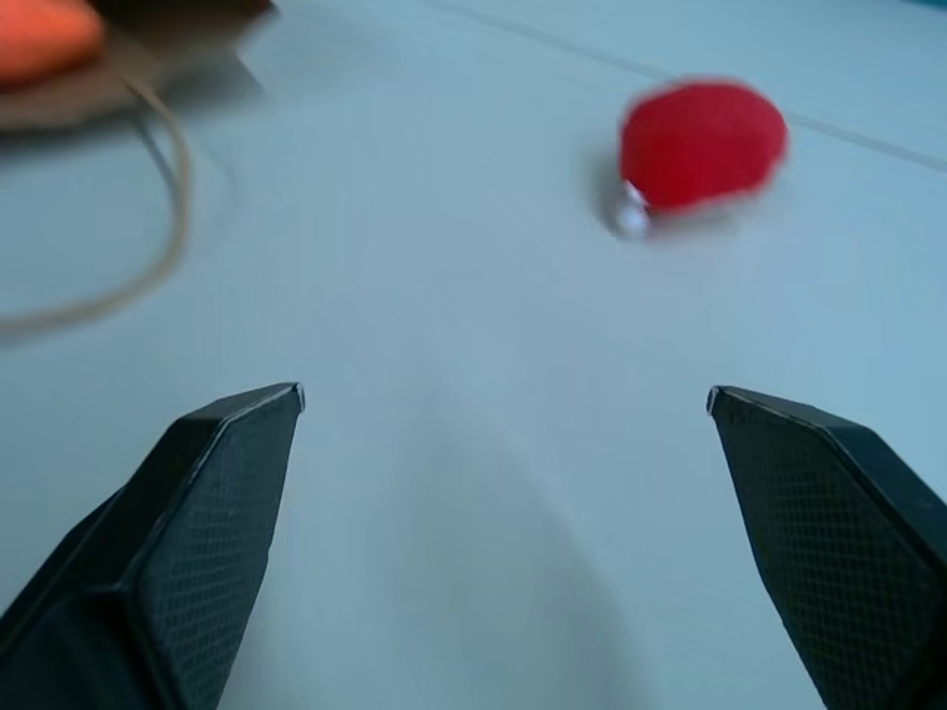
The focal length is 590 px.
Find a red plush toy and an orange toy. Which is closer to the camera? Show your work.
Red plush toy: at (696, 161), depth ≈ 20.4 cm
Orange toy: at (48, 36), depth ≈ 23.1 cm
Compare the depths: 20.4 < 23.1
Closer to the camera: red plush toy
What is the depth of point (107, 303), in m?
0.18
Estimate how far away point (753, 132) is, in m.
0.20
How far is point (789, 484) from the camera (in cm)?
7.8
